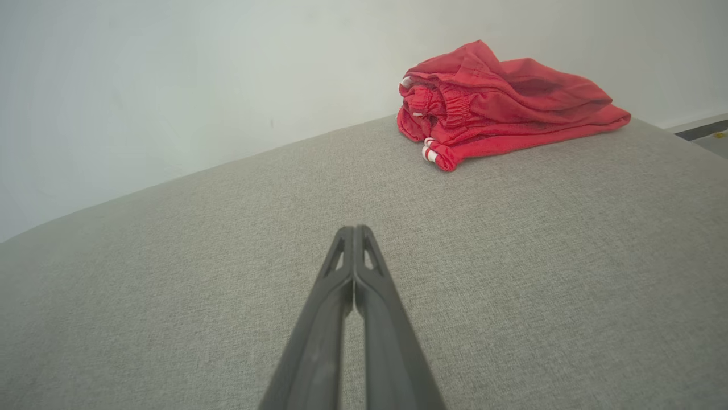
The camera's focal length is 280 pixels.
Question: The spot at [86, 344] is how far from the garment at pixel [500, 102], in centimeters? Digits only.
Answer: 40.8

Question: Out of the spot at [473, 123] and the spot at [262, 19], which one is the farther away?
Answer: spot at [262, 19]

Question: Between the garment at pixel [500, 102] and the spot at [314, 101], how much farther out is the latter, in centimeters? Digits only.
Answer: 32.2

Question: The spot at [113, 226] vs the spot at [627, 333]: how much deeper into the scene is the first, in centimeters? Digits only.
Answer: 19.9

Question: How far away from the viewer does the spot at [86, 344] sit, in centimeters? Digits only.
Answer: 21.1

